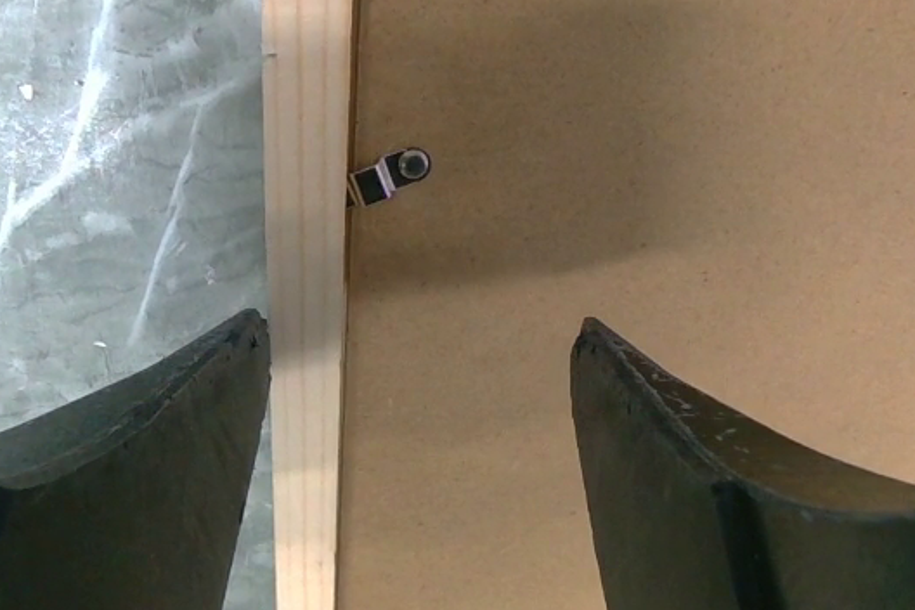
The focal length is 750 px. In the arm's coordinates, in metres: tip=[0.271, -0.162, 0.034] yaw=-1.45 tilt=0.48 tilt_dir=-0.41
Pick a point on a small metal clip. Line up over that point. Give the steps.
Small metal clip: pixel (404, 167)
Going straight down, the gripper lands at: (399, 275)
Error right in the picture: about 0.002 m
Error up in the picture: about 0.026 m
Picture right, in the arm's axes = (cos(yaw), sin(yaw)) = (cos(-1.45), sin(-1.45)) = (0.121, -0.993)
Picture up, in the arm's axes = (-sin(yaw), cos(yaw)) = (0.993, 0.121)
Move = error right * picture right + error up * picture up = 0.002 * (0.121, -0.993) + 0.026 * (0.993, 0.121) = (0.026, 0.001) m
Goal = tip + move = (0.271, -0.162) + (0.026, 0.001) = (0.297, -0.161) m
Length of the move = sqrt(0.026^2 + 0.001^2) = 0.026 m
Lined up before the move (within 0.02 m)? 0.026 >= 0.02, so no
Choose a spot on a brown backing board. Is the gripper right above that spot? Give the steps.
Brown backing board: pixel (775, 54)
Going straight down, the gripper lands at: (399, 275)
Error right in the picture: about 0.082 m
Error up in the picture: about 0.046 m
Picture right, in the arm's axes = (cos(yaw), sin(yaw)) = (cos(-1.45), sin(-1.45)) = (0.121, -0.993)
Picture up, in the arm's axes = (-sin(yaw), cos(yaw)) = (0.993, 0.121)
Move = error right * picture right + error up * picture up = 0.082 * (0.121, -0.993) + 0.046 * (0.993, 0.121) = (0.056, -0.076) m
Goal = tip + move = (0.271, -0.162) + (0.056, -0.076) = (0.327, -0.238) m
Length of the move = sqrt(0.056^2 + (-0.076)^2) = 0.094 m
Lined up (within 0.02 m)? 0.094 >= 0.02, so no
